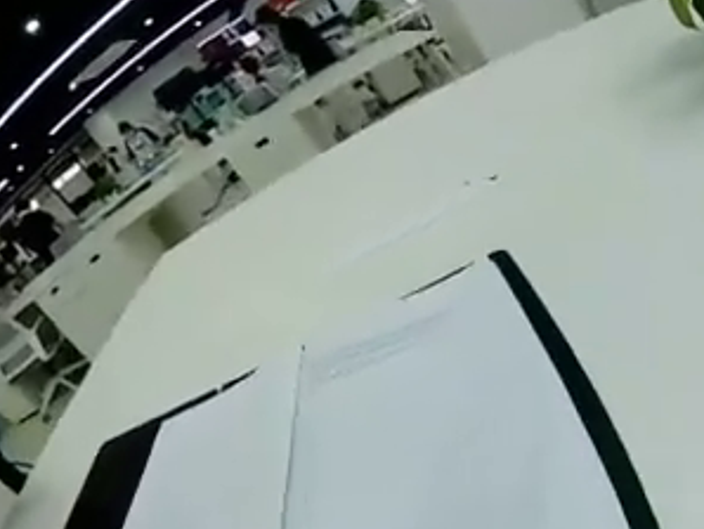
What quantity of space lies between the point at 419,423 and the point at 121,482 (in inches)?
12.49

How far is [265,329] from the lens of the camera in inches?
21.18

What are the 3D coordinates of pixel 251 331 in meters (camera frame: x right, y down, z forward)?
(-0.113, 0.075, 0.550)

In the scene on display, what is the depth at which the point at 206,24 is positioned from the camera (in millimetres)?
5865

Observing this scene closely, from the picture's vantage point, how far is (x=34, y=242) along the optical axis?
421.4 cm

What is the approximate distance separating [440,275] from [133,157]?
19.708 feet

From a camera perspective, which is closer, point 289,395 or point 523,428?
point 523,428

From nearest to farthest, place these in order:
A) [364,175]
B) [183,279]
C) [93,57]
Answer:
[364,175]
[183,279]
[93,57]

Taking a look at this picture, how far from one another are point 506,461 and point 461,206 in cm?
34.0

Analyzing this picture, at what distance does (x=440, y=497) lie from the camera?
0.239m

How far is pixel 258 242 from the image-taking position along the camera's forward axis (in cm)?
82.2

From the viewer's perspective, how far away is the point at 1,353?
2.710 meters

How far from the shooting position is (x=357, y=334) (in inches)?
16.19

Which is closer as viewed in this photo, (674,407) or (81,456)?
(674,407)

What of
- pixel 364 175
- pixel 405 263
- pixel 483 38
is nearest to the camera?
pixel 405 263

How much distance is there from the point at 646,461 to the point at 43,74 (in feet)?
18.885

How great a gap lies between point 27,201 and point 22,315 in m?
3.077

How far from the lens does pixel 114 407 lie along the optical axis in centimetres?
58.5

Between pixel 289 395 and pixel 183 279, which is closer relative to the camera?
pixel 289 395

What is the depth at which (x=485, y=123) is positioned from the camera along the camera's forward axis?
722mm

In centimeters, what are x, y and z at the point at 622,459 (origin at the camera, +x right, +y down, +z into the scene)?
(14.0, 8.7, 21.1)

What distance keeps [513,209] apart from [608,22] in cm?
77.5

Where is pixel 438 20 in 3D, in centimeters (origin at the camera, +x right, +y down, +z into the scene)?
(58.0, -149.5, 277.3)
